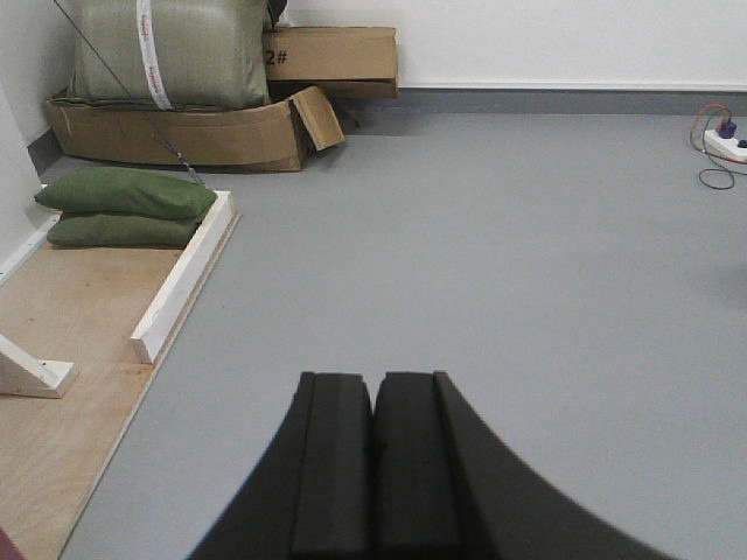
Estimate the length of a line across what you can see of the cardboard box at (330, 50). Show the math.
Real size ≈ 26.1 cm
Edge pixels: (330, 27), (330, 93)
Size in pixels = 93 − 27 = 66 px
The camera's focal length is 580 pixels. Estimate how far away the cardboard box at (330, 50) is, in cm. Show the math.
Depth = focal length × real size ÷ size in pixels = 580 × 26.1 ÷ 66 = 229.4 cm
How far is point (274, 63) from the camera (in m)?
2.180
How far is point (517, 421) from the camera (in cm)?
122.4
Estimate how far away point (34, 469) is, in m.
1.142
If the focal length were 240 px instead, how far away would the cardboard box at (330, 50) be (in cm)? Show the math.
Depth = focal length × real size ÷ size in pixels = 240 × 26.1 ÷ 66 = 94.9 cm
